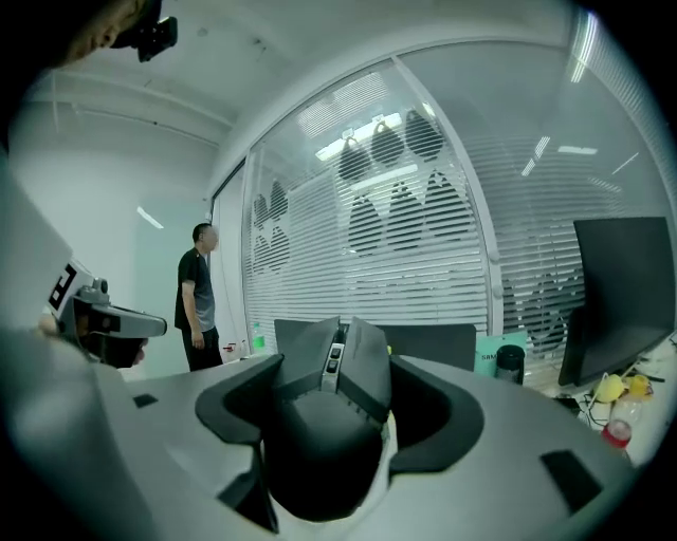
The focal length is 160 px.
Taking depth into account, what's the distance between pixel (x=334, y=126) and pixel (x=425, y=150)? Answer in a sentence.
The distance is about 19.8 inches.
Compare the depth of pixel (x=288, y=277) and pixel (x=442, y=218); which is closer to the camera? Tell me briefly.
pixel (x=442, y=218)
What depth would a depth sensor at the camera report for pixel (x=376, y=205)? Answer in a sentence.
I'd estimate 22.3 inches.
